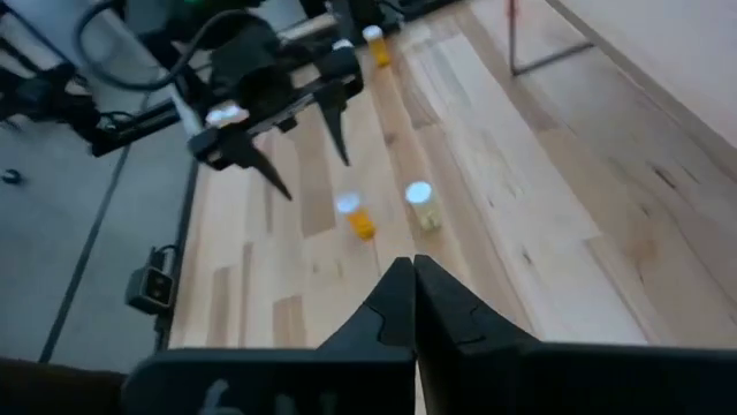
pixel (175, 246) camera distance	53.8 centimetres
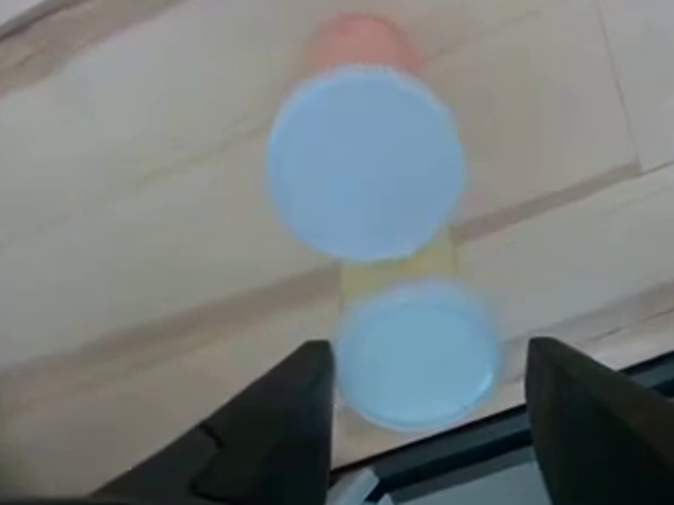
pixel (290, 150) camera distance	8.1 centimetres
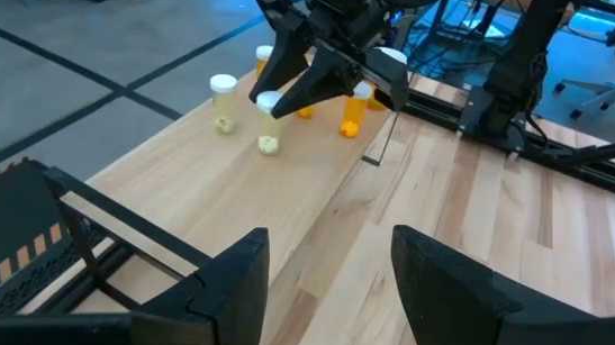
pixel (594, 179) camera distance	67.9 centimetres
